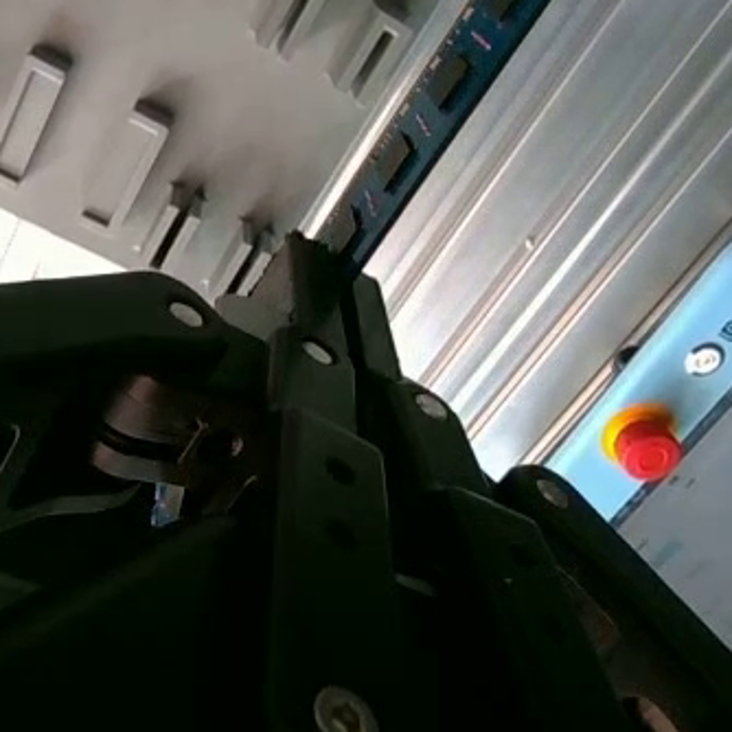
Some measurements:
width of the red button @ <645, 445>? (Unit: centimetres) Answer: 2.7 centimeters
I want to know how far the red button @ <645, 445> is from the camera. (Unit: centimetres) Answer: 41.2 centimeters
